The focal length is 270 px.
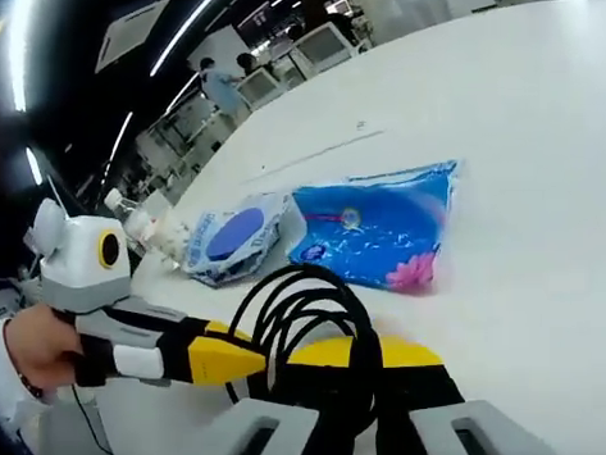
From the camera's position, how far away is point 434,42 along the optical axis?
44.0 cm

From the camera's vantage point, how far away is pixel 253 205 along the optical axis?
34.1cm

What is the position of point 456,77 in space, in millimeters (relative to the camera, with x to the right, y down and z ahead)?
(200, -207, 283)

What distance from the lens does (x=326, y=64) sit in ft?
7.45

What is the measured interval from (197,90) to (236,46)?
3.922ft

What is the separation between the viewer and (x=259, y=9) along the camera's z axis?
2556 millimetres

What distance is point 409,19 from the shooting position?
0.99 meters

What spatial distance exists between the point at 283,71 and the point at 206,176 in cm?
283.5

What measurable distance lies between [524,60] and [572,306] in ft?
1.10

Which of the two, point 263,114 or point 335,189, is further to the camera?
point 263,114

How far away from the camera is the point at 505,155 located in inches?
6.29

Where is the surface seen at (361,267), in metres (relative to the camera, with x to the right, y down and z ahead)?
(0.040, 0.028, 0.182)

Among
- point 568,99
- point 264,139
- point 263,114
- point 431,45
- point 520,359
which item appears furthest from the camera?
point 263,114

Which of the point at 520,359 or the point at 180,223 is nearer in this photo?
the point at 520,359

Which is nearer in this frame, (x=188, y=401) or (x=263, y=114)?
(x=188, y=401)

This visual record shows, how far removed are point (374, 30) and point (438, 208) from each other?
144.9 centimetres

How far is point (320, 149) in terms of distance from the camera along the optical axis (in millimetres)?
370

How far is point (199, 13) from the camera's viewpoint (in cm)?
332.9

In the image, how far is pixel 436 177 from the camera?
0.15 meters

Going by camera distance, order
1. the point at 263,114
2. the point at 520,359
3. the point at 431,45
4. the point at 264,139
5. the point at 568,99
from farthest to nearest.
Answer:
the point at 263,114 > the point at 264,139 > the point at 431,45 > the point at 568,99 > the point at 520,359

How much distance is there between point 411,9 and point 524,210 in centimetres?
141.2

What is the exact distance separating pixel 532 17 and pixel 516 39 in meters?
0.19

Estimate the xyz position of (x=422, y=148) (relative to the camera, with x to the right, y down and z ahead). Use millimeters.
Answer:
(112, -77, 232)
